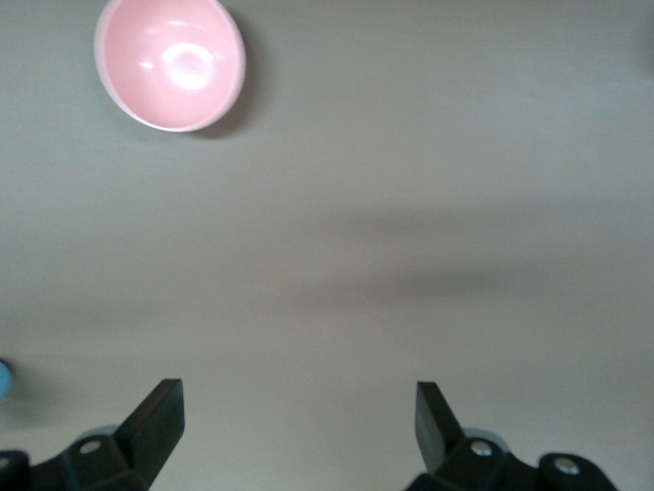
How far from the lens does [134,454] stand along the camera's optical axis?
0.11 meters

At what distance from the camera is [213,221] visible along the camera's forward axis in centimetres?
46.9

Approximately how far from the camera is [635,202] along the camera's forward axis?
1.590 feet

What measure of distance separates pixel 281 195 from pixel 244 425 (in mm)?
314

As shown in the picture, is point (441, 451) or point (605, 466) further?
point (605, 466)

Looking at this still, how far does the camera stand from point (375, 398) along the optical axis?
1.744ft

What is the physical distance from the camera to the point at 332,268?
1.600 feet

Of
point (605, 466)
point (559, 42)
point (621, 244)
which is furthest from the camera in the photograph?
point (605, 466)

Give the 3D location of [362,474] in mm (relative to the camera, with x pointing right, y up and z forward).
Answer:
(46, -323, 559)

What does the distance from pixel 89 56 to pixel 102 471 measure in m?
0.47

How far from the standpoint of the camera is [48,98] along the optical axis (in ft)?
1.41

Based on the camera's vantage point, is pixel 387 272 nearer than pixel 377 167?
No

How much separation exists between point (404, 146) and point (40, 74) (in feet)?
1.34

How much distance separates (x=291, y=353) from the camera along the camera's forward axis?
512 mm

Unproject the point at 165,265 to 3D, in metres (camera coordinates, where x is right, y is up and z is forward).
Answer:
(-0.200, -0.022, 0.479)

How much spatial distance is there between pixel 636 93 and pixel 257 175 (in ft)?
1.48

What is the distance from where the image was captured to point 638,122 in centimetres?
46.3

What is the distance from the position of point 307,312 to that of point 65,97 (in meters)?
0.37

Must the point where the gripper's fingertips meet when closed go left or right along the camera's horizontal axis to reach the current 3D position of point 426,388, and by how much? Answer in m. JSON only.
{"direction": "right", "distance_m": 0.045}

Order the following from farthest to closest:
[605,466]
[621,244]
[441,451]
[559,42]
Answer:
1. [605,466]
2. [621,244]
3. [559,42]
4. [441,451]

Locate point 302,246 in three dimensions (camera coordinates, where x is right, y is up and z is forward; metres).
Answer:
(-0.032, 0.001, 0.480)

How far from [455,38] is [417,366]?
0.40 meters

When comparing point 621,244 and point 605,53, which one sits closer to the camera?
point 605,53

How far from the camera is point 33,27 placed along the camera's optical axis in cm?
41.5

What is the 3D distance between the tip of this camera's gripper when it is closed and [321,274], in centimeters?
32.6

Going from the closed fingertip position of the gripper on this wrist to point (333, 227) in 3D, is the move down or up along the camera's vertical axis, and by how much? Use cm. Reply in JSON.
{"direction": "up", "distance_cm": 8.3}

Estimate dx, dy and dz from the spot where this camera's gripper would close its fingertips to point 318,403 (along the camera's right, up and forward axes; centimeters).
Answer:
(-0.4, -15.0, 36.6)
